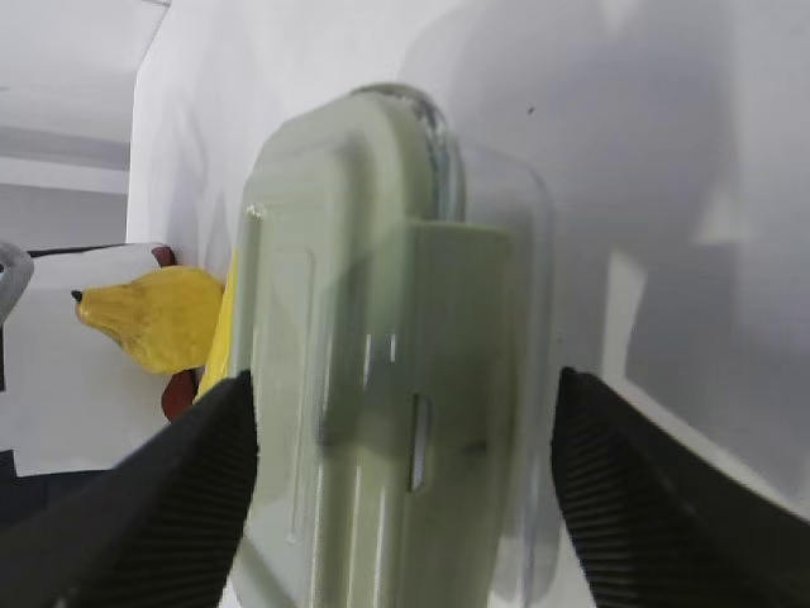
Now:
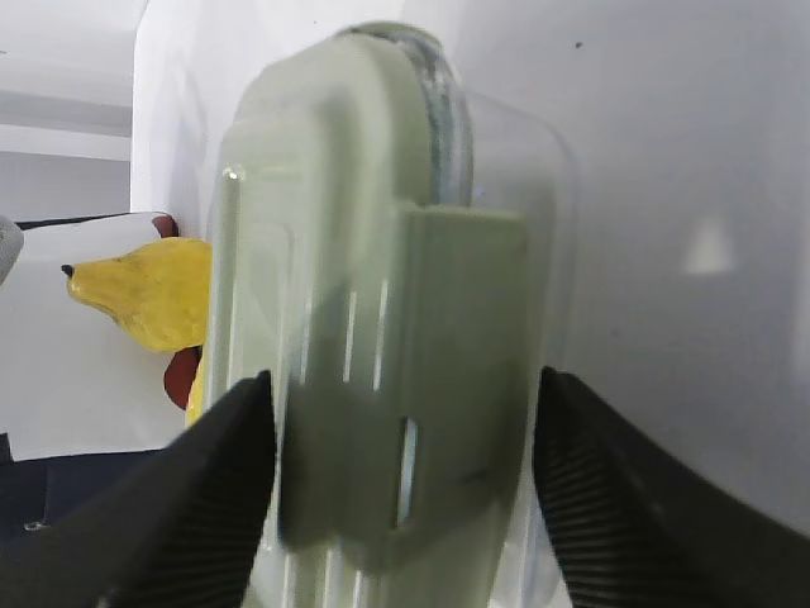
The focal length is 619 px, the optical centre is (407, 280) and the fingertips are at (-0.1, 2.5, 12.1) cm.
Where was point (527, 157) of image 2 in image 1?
[508, 192]
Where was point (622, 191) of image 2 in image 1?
[584, 220]
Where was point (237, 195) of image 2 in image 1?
[259, 230]
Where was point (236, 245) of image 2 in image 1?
[258, 270]
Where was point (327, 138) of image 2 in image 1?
[345, 176]
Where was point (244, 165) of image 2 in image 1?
[266, 204]
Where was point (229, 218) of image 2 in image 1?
[252, 249]
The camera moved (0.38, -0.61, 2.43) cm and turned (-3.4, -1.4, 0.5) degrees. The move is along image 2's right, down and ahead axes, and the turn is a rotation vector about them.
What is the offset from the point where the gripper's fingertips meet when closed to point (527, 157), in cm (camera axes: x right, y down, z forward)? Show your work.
Match in image 1: (508, 192)
Lens distortion: small
With the camera's turn undone = (508, 192) rotated by (3.4, 1.4, -0.5) degrees = (524, 153)
Parallax in y = 153 - 157 = -4 px, too small to triangulate
Depth by eye ~ 14.8 cm
Right of the camera = (x - centre x) * depth / focal length = (527 - 407) * 14.8 / 619 = 2.9 cm
Down from the camera = (y - centre y) * depth / focal length = (157 - 280) * 14.8 / 619 = -2.9 cm
Offset = (right, down, depth) - fingertips = (2.9, -2.9, 14.8) - (-0.1, 2.5, 12.1) = (3.0, -5.4, 2.7) cm
Between the fingers? no
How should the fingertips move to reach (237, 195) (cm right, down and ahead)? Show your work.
Match in image 1: (259, 230)
Lens distortion: small
With the camera's turn undone = (259, 230) rotated by (3.4, 1.4, -0.5) degrees = (273, 194)
Parallax in x = 273 - 237 = 36 px
Pixels from centre = 273 - 407 = -134 px
Depth = (focal length * move right - pixels from centre * move ahead) / parallax = (619 * 0.38 - (-134) * 2.43) / 36 = (235.22 - (-325.62)) / 36 = 560.84 / 36 = 15.6 cm
Right of the camera = (x - centre x) * depth / focal length = (237 - 407) * 15.6 / 619 = -4.3 cm
Down from the camera = (y - centre y) * depth / focal length = (195 - 280) * 15.6 / 619 = -2.1 cm
Offset = (right, down, depth) - fingertips = (-4.3, -2.1, 15.6) - (-0.1, 2.5, 12.1) = (-4.2, -4.6, 3.5) cm
Between the fingers? no
